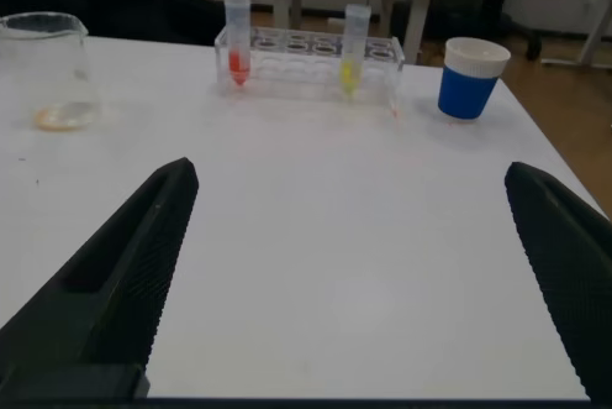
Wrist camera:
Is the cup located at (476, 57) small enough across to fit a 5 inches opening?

Yes.

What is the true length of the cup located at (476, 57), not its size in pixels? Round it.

4 inches.

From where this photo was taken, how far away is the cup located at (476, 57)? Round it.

19 inches.

